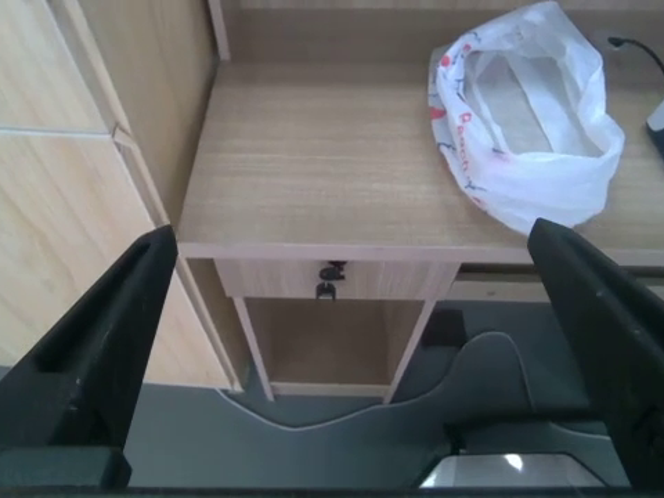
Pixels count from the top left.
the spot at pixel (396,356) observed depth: 89.9 centimetres
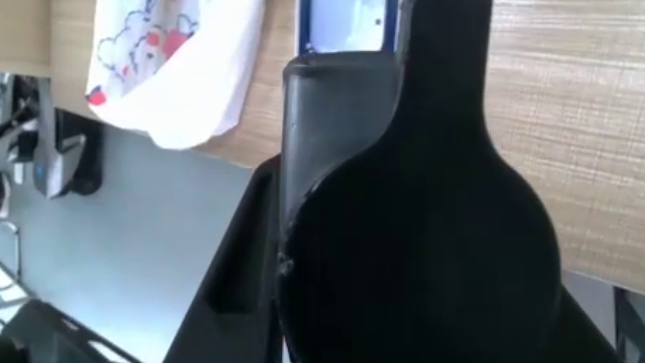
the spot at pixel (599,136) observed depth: 28.2 centimetres
